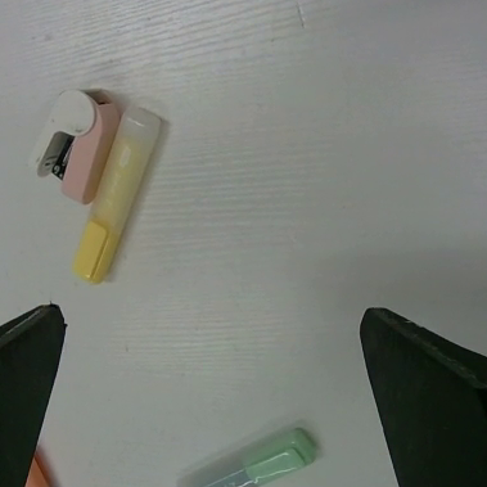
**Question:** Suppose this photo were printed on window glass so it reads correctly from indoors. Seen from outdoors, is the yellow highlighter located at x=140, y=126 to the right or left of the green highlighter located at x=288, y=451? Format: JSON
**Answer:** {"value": "right"}

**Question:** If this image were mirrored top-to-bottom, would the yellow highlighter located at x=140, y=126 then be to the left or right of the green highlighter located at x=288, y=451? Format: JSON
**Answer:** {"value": "left"}

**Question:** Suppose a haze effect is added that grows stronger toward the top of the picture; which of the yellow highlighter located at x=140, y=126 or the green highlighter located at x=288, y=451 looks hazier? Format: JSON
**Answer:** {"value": "the yellow highlighter"}

